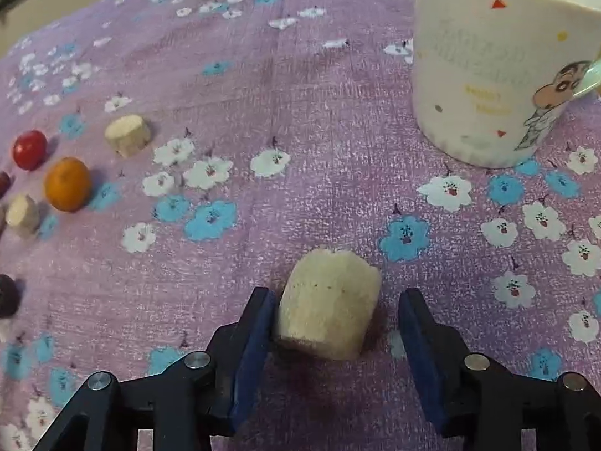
will need to grip the pale chunk @ (328, 309), how wide is it
Answer: about 3.1 cm
Distance of the white cartoon mug @ (502, 55) from the lens?
Answer: about 11.0 cm
From the pale chunk @ (328, 309), how far is the white cartoon mug @ (502, 55)?
Answer: about 11.3 cm
